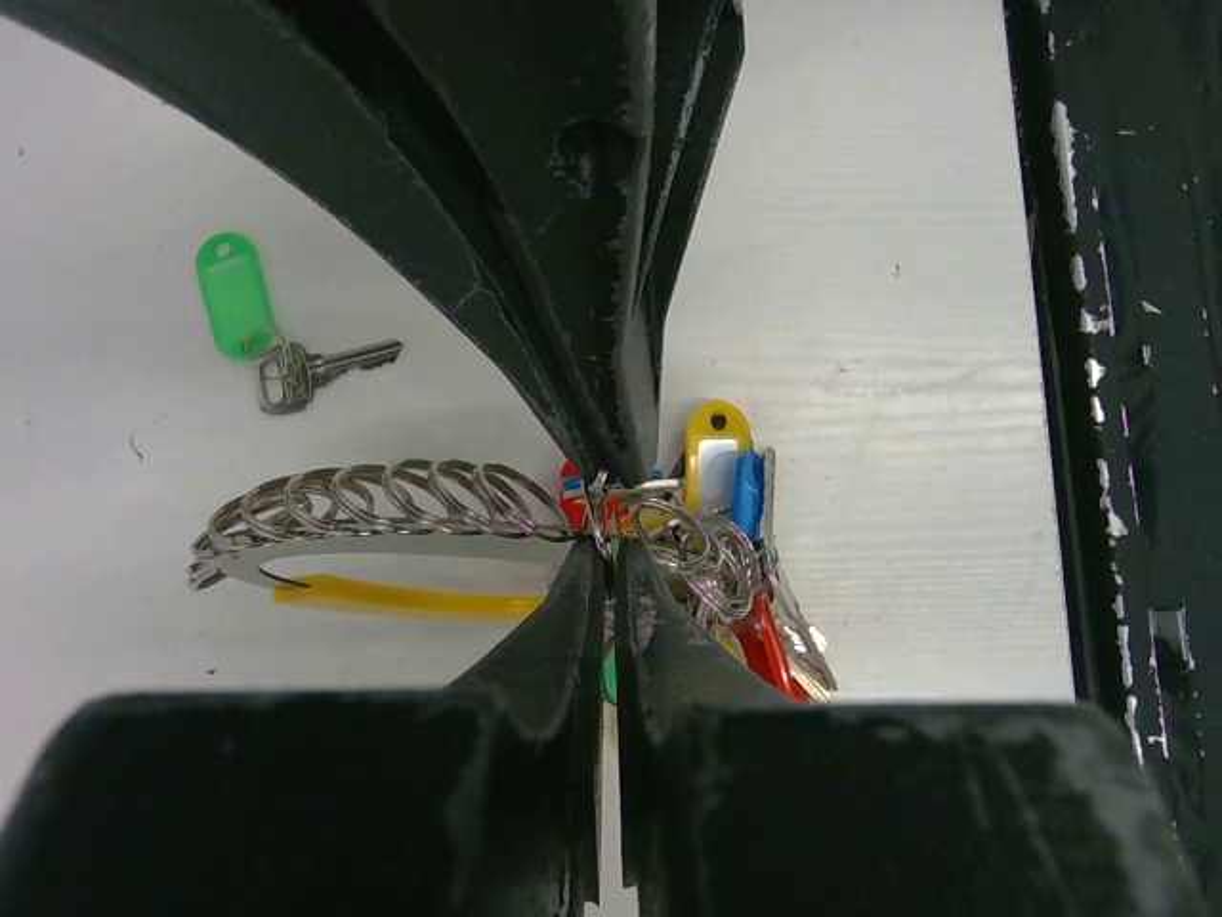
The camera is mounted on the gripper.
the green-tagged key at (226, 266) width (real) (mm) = 22
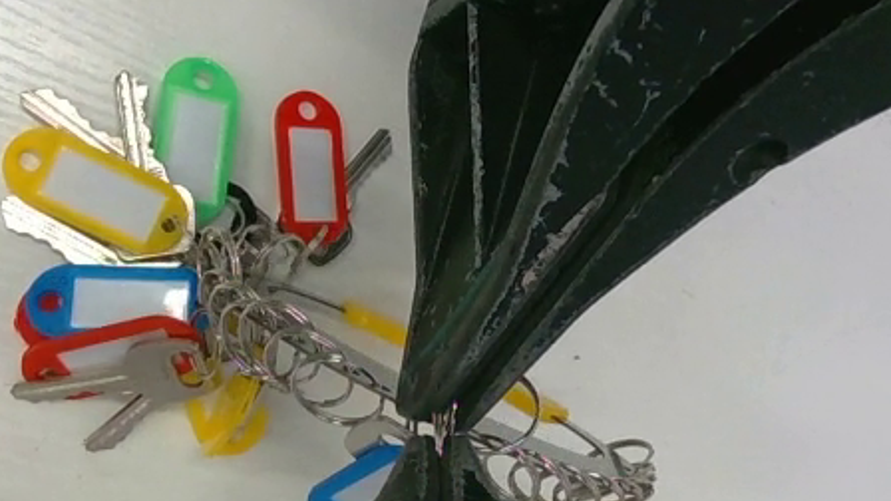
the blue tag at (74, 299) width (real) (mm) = 16
